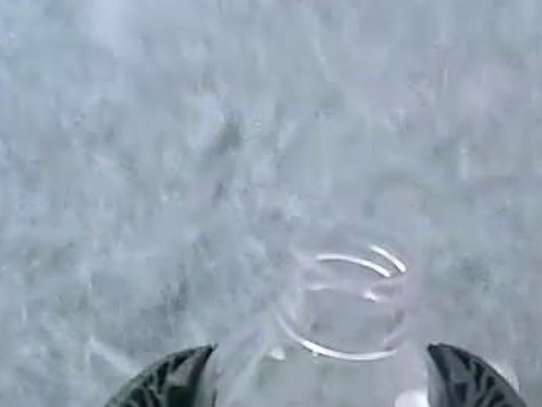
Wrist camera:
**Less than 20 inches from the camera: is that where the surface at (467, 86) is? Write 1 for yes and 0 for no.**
1

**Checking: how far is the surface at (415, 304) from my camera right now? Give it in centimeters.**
About 27.0 centimeters.

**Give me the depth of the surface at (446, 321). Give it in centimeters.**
26.9 centimeters, roughly.

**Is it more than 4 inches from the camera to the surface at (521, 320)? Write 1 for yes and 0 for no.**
1

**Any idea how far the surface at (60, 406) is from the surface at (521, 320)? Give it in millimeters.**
Straight line: 178 millimeters.

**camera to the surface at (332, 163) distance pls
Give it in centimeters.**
Maybe 30.4 centimeters.

